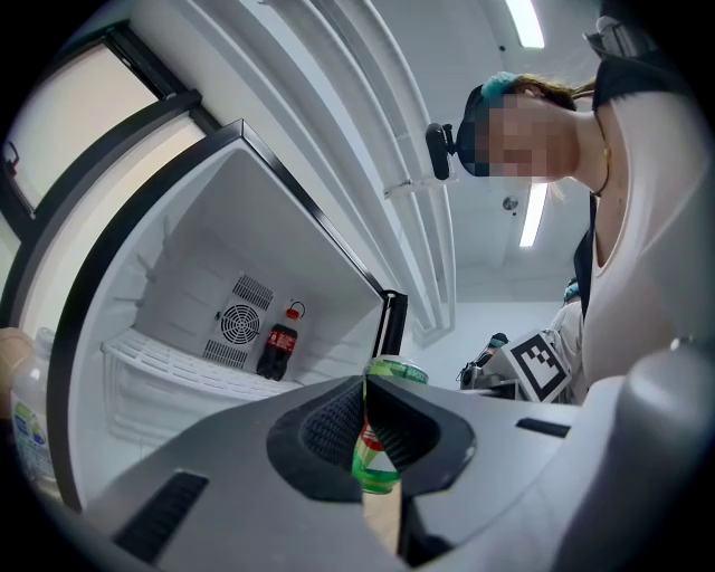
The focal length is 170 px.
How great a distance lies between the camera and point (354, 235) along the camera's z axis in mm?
1034

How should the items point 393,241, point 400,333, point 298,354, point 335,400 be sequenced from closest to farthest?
point 335,400 → point 400,333 → point 298,354 → point 393,241

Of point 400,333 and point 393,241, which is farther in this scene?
point 393,241

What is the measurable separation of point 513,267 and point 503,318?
1.102 m

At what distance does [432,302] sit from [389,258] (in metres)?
0.943

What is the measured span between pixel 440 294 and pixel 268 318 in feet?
6.362

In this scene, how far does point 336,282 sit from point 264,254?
15.4 centimetres

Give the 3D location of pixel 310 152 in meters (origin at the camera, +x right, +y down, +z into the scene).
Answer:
(-0.241, -0.662, 0.681)

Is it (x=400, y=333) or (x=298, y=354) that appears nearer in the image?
(x=400, y=333)

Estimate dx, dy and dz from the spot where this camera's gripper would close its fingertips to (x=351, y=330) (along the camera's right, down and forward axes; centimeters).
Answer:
(-2.6, 4.4, 26.2)

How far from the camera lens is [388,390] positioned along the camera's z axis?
82 millimetres

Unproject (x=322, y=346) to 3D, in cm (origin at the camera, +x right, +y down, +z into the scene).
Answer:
(-8.8, 14.4, 38.7)

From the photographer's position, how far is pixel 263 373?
0.960 feet

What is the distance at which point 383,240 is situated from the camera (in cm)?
134.3

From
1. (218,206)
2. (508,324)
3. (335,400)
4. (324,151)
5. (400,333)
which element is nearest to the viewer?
(335,400)

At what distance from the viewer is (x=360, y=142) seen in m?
0.730

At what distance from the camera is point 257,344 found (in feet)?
1.042

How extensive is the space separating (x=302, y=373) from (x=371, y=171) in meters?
1.035

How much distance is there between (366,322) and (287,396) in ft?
0.968

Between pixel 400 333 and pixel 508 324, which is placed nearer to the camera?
pixel 400 333

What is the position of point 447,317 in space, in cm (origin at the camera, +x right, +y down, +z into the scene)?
(130.6, 45.9, 230.7)

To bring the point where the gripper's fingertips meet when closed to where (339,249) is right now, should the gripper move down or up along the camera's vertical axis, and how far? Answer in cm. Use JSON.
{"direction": "up", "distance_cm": 11.1}

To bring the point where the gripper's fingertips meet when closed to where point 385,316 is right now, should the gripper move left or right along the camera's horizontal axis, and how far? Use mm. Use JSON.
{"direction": "right", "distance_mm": 51}

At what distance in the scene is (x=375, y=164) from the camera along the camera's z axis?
0.795m

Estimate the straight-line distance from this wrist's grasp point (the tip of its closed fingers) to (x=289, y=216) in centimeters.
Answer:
20.3

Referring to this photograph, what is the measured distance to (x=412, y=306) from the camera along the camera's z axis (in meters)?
2.178

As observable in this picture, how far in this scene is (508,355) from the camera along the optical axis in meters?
0.105
